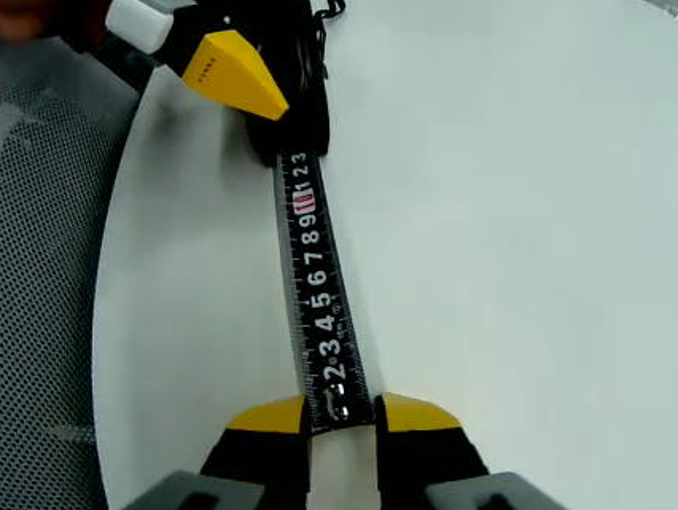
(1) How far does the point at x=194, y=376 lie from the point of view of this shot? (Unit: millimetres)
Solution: 137
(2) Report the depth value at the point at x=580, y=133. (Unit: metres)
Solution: 0.175
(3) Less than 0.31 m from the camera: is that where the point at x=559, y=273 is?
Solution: yes
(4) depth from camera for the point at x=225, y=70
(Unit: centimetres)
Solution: 12.4
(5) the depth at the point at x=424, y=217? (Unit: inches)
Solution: 6.3
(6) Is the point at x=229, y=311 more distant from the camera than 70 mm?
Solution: yes
